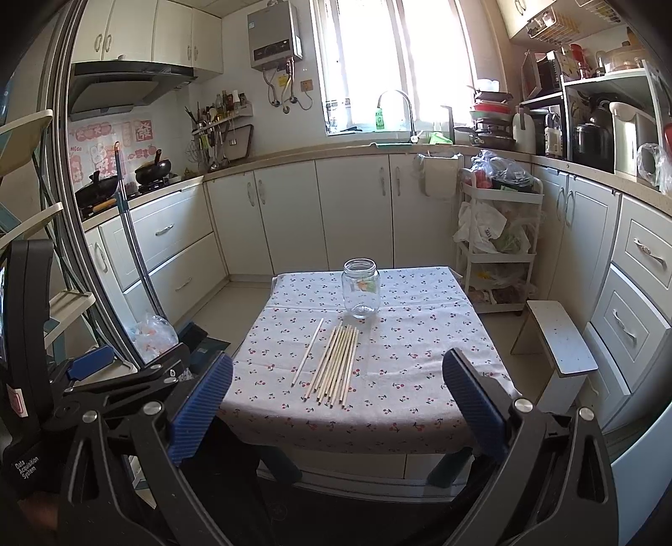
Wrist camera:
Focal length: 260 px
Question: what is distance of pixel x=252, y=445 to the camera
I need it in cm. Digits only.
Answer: 42.6

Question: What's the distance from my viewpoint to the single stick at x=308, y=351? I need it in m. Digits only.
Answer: 0.491

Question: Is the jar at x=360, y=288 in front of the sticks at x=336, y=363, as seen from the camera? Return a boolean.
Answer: False

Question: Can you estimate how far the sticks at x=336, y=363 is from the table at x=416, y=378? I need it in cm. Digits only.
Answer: 14.6

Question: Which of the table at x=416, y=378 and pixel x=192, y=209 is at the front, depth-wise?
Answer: table at x=416, y=378

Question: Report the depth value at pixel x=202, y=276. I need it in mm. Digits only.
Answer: 1464

